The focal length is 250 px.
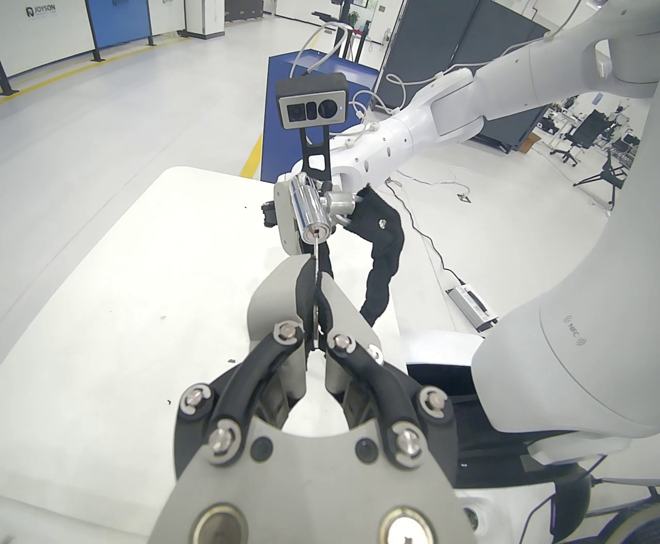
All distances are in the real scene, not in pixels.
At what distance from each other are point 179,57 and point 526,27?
4.692 m

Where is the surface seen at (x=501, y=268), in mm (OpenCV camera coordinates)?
(1396, -56, 1799)

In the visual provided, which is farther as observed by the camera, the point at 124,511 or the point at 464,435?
the point at 464,435

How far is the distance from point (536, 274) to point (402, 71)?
307.1 cm

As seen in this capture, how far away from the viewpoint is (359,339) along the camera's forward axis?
0.094m

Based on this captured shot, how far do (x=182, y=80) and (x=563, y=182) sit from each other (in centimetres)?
558.8

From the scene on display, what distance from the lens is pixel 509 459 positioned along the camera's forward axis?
613 mm

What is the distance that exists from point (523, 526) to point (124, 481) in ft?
2.651

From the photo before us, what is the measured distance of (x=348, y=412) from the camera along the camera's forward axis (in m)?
0.089

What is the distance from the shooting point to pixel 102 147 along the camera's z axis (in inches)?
67.69

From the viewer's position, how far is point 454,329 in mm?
1297

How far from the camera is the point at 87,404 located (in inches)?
11.48

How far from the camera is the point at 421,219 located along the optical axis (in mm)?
1996

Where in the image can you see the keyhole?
[318,235]

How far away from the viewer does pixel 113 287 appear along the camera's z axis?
0.402 m

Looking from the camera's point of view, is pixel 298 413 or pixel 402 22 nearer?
pixel 298 413

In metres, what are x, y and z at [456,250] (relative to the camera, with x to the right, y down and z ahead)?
(1.058, -0.195, 1.827)

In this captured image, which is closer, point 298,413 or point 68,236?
point 298,413
